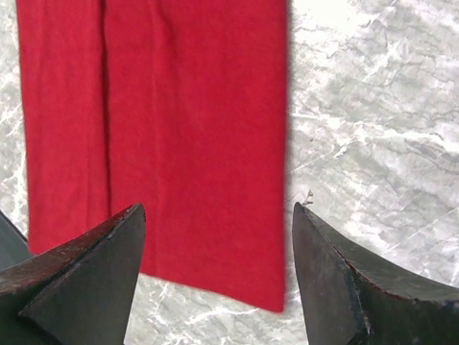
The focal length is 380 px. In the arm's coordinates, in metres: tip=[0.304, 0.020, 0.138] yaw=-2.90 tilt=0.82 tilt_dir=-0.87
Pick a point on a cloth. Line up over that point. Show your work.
Cloth: at (153, 38)
Spot straight below the gripper: (304, 167)
Offset right in the image ≈ -0.123 m
Offset up in the image ≈ 0.095 m
Image right, in the arm's axes = (cos(yaw), sin(yaw)) = (cos(-2.90), sin(-2.90)) = (-0.971, -0.239)
Image up, in the arm's axes = (-sin(yaw), cos(yaw)) = (0.239, -0.971)
Move = offset right × image right + offset up × image up = -0.123 × (-0.971, -0.239) + 0.095 × (0.239, -0.971) = (0.142, -0.063) m
New position = tip + move = (0.304, 0.020) + (0.142, -0.063) = (0.446, -0.043) m
Distance to move = √(0.142² + (-0.063)²) = 0.155 m
Lined up before moving (within 0.02 m)? 0.155 ≥ 0.02, so no
